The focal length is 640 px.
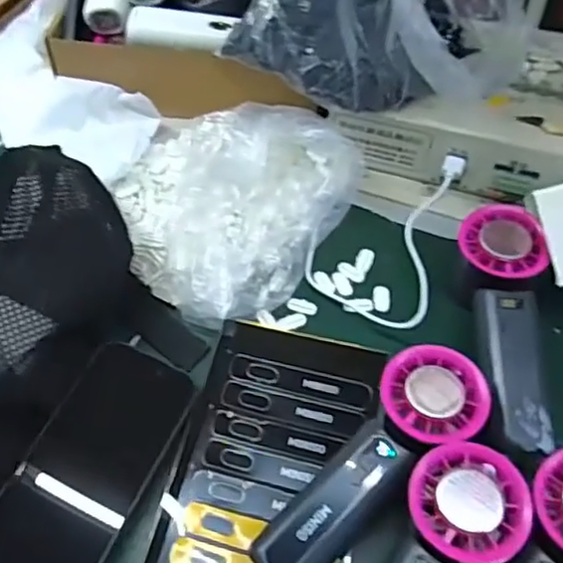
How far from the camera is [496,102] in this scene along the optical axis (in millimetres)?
495

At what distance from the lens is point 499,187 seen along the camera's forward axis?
494 millimetres

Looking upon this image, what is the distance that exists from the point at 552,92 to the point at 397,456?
0.309 meters

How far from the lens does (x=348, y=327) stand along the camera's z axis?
450 mm

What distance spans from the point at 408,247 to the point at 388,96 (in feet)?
0.359

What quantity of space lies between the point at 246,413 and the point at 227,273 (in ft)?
0.310

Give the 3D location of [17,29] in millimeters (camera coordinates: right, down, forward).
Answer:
(-266, -254, 624)

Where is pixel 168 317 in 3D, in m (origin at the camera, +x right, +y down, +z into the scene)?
(-0.081, 0.026, 0.452)

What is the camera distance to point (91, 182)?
0.463 metres

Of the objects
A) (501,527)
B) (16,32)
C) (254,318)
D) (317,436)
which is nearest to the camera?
(501,527)

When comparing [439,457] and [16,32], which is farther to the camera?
[16,32]

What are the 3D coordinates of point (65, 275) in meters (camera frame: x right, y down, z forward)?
(-0.152, -0.005, 0.442)

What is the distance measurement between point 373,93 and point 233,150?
11.1 centimetres

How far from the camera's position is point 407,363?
1.239 ft

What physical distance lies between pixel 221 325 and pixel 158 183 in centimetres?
14.4

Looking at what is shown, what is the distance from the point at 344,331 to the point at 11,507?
0.236 metres

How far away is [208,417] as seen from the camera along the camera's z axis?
0.406 metres

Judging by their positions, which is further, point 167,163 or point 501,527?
point 167,163

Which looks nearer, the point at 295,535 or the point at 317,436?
the point at 295,535

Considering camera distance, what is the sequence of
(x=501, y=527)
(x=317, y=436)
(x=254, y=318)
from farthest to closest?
(x=254, y=318) > (x=317, y=436) > (x=501, y=527)

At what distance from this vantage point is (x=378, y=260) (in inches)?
18.81

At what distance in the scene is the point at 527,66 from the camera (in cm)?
51.2

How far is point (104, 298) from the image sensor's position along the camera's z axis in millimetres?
427
